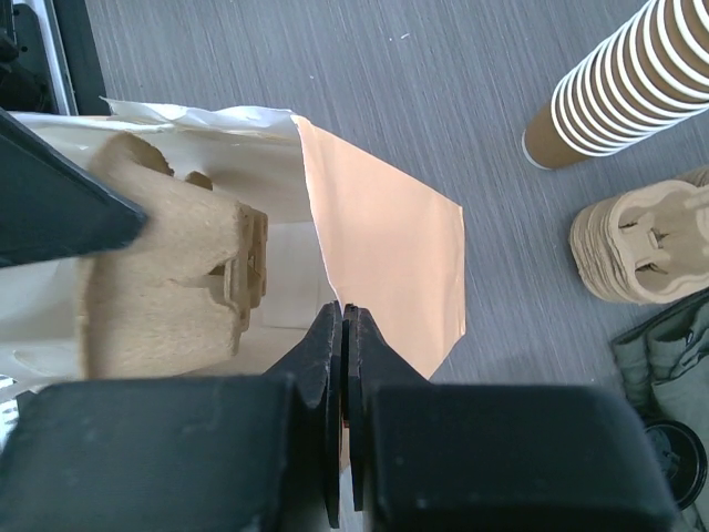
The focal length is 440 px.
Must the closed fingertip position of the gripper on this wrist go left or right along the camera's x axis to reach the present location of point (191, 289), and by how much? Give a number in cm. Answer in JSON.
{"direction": "left", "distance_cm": 5.4}

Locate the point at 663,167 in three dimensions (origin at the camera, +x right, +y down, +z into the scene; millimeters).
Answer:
(365, -116, 510)

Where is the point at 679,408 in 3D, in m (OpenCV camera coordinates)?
(0.325, 0.144, 0.432)

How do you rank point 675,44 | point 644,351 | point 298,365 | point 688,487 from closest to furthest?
point 688,487
point 298,365
point 675,44
point 644,351

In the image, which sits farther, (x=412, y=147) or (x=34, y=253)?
(x=412, y=147)

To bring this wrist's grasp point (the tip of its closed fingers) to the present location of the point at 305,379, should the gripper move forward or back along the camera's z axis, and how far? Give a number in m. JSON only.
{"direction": "back", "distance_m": 0.066}

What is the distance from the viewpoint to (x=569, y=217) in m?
0.49

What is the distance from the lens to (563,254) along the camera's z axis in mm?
488

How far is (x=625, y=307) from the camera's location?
1.608 feet

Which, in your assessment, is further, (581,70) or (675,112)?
(581,70)

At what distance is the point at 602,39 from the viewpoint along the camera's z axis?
515 mm

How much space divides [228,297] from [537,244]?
41.6 centimetres

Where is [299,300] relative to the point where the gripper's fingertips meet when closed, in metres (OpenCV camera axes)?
(-0.053, 0.017, 0.279)

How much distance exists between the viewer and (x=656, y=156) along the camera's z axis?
1.674 ft

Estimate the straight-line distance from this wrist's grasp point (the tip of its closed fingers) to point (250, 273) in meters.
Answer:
0.05

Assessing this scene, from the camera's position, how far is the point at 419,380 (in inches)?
3.33

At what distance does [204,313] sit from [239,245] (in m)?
0.03

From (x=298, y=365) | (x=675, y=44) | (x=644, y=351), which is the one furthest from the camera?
(x=644, y=351)

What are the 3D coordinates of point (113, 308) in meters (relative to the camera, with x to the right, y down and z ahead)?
(-0.076, 0.014, 0.136)

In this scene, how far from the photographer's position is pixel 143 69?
1.516 ft

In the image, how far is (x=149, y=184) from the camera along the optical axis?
0.459ft

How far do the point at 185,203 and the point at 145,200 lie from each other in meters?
0.01

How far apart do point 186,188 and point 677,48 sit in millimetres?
307

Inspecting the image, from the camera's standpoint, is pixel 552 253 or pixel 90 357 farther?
pixel 552 253

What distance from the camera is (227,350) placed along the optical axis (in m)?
0.16

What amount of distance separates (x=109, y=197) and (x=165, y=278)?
1.23 inches

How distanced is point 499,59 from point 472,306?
11.36 inches
